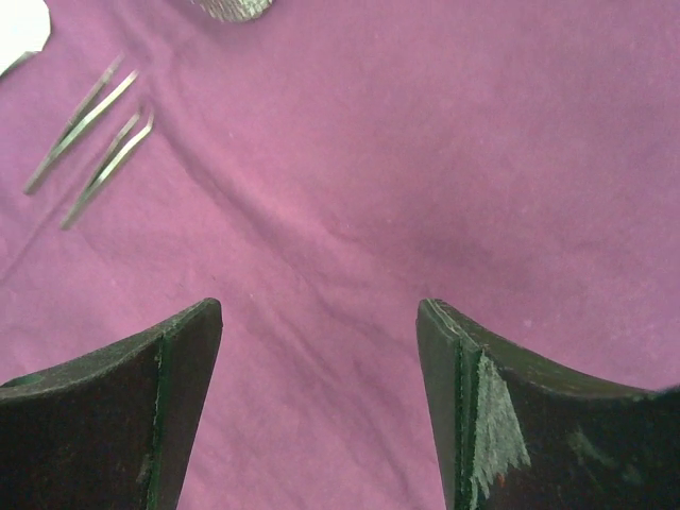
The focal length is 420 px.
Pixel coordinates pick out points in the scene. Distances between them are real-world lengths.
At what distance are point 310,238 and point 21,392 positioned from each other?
0.204 m

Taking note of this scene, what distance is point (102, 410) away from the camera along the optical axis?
71 millimetres

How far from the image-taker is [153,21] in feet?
0.931

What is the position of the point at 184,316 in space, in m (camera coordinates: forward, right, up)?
(0.119, -0.045, -0.016)

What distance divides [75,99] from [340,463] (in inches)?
12.53

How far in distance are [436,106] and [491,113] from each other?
0.031m

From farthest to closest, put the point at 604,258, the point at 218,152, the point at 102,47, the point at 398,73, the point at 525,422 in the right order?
the point at 102,47 → the point at 218,152 → the point at 398,73 → the point at 604,258 → the point at 525,422

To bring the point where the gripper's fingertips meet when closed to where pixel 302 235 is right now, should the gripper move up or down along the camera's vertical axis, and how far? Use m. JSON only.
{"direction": "up", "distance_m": 0.032}

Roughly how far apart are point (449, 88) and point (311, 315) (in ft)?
0.518

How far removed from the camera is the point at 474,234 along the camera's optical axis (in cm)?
23.8

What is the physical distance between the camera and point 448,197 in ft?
0.789

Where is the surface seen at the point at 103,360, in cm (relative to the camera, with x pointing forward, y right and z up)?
(8.6, -4.9, -2.1)

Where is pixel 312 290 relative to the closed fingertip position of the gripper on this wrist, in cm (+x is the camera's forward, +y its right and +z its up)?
(11.5, -0.9, -0.3)

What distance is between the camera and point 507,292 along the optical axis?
235 mm

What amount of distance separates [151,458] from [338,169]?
19.7 cm

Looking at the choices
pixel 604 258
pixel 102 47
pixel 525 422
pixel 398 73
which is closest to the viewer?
pixel 525 422

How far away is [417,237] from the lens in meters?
0.246

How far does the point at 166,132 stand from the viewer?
285 mm

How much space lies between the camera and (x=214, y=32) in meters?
0.273

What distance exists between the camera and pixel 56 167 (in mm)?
312

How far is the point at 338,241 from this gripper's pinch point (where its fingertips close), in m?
0.112

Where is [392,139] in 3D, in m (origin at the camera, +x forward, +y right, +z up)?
(0.247, 0.031, 0.071)

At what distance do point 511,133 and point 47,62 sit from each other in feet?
1.097

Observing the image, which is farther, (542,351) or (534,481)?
(542,351)

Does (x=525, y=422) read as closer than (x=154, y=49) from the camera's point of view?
Yes

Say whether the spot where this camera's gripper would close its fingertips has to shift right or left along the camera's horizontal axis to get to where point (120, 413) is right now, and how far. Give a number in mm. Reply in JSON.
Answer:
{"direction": "left", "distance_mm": 33}

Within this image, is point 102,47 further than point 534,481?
Yes
